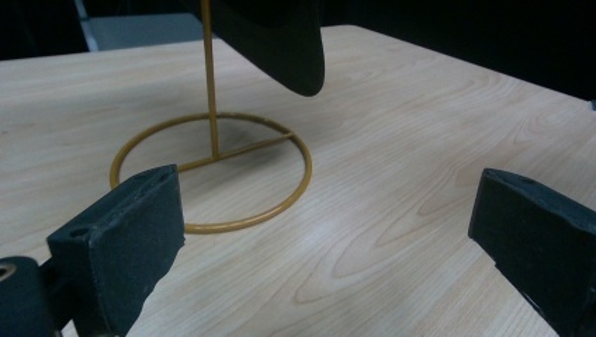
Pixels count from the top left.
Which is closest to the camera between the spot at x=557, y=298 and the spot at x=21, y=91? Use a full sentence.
Between the spot at x=557, y=298 and the spot at x=21, y=91, the one more in the foreground is the spot at x=557, y=298.
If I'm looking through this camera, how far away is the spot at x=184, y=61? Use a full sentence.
The spot at x=184, y=61 appears at a camera distance of 44.9 cm.
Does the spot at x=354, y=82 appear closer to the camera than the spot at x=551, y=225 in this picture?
No
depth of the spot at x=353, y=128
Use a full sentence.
The depth of the spot at x=353, y=128 is 32.4 cm.
